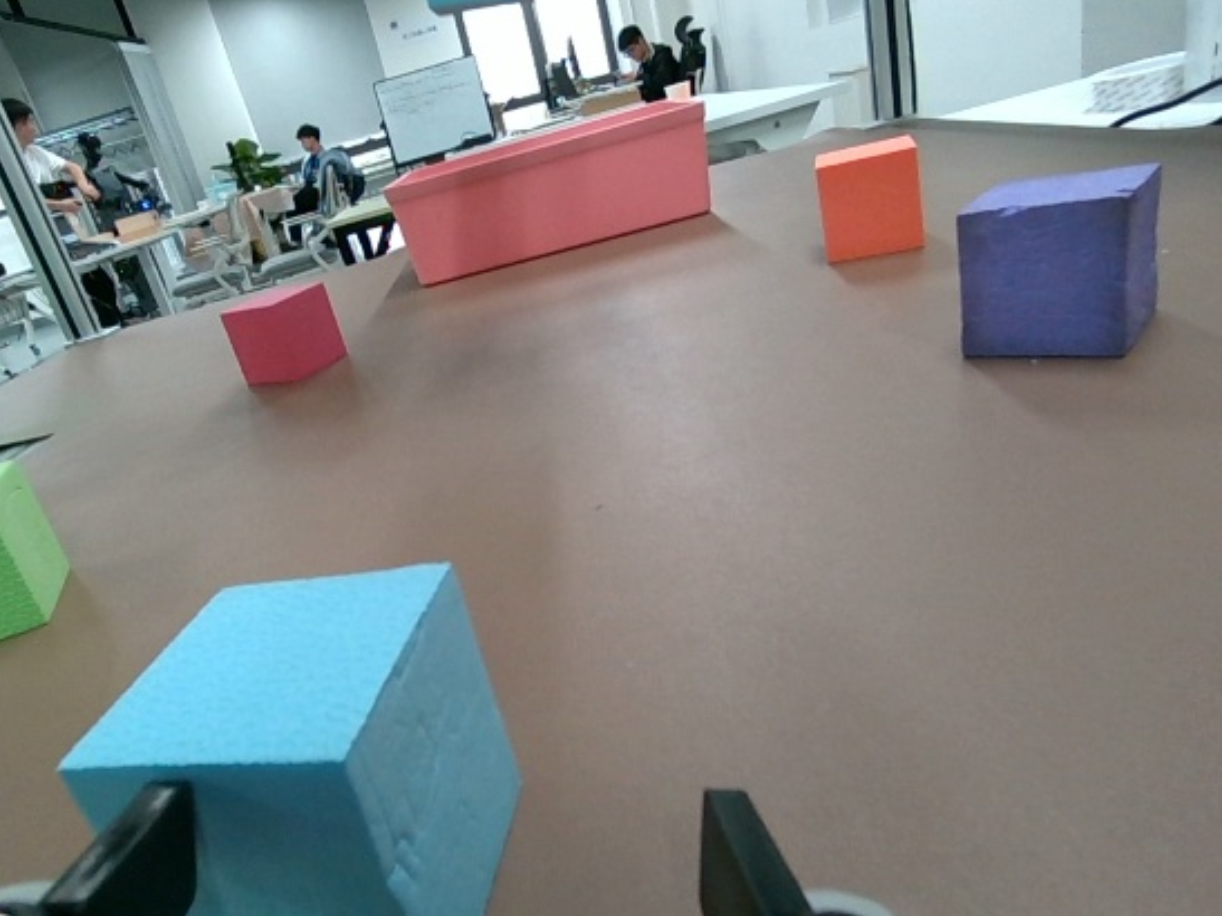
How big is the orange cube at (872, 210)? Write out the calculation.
Physical size ≈ 6.7 cm
Opposite edges: (864, 147), (878, 253)
Apparent size = √((878 - 864)² + (253 - 147)²) = 107 px
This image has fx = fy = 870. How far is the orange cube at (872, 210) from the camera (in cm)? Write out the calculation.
Depth = focal length · physical size / apparent size = 870 · 6.7 / 107 = 54.5 cm
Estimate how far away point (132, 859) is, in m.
0.126
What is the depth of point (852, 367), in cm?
39.7
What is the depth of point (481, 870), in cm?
17.7
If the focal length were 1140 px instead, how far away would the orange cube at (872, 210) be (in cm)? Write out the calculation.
Depth = focal length · physical size / apparent size = 1140 · 6.7 / 107 = 71.4 cm
